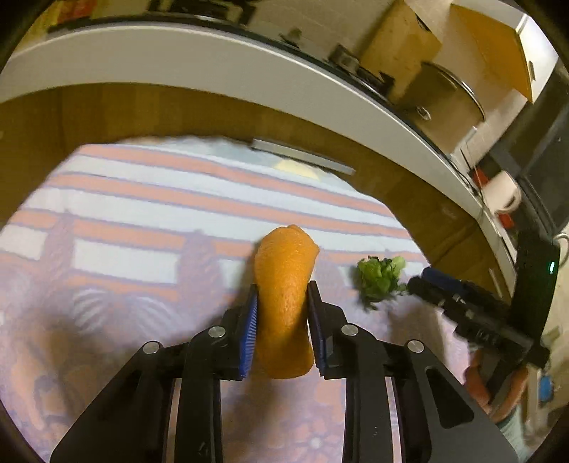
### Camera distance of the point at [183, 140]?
That's 0.176 m.

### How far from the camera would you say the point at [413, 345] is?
Roughly 0.065 m from the viewpoint.

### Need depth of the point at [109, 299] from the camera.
Roughly 0.086 m.

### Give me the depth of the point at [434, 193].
Roughly 0.391 m.

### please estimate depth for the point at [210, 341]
0.072 m, roughly.

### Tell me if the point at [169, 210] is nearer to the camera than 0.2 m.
yes

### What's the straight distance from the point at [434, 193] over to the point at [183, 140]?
About 0.477 m.

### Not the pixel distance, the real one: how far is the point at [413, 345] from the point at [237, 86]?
Somewhere around 0.206 m.

